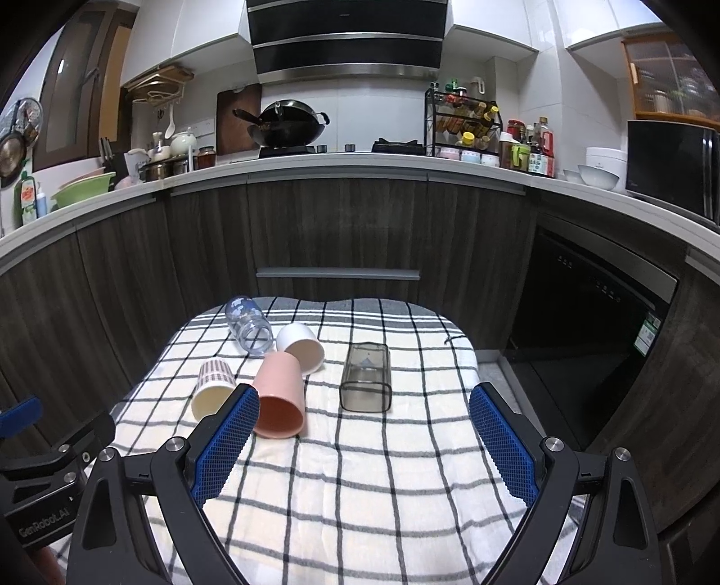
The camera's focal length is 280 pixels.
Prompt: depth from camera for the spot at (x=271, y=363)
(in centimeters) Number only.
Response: 35.0

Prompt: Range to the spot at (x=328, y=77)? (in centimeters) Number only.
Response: 102.5

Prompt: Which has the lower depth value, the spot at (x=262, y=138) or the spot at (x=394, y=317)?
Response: spot at (x=394, y=317)

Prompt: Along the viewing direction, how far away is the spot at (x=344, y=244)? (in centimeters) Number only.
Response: 91.2

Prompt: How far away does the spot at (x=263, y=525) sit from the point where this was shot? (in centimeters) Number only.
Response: 20.4

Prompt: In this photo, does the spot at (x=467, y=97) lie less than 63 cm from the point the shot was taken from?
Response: no

